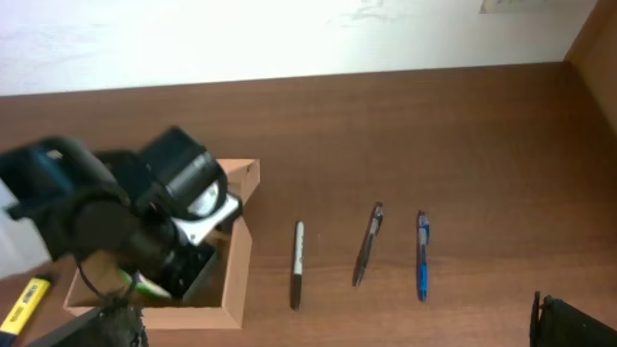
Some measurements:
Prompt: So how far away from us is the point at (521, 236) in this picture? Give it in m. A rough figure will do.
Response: 0.61

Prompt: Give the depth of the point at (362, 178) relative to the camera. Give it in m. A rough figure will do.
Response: 0.69

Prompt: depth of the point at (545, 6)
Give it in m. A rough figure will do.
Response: 0.71

